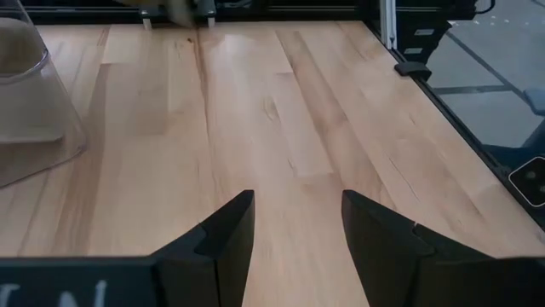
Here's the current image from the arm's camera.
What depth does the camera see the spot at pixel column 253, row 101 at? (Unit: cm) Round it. That's 38 centimeters.
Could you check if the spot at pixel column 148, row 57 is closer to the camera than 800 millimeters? Yes.
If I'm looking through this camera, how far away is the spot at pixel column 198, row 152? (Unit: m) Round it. The depth is 0.32 meters.
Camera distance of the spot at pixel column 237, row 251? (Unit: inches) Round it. Its depth is about 3 inches.
